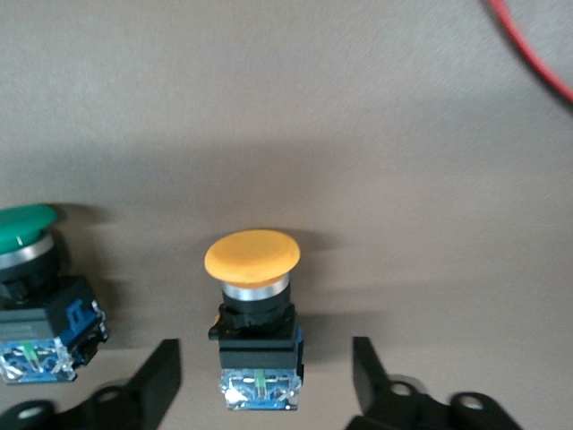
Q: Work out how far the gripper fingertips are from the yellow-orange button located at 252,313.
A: 3.5 cm
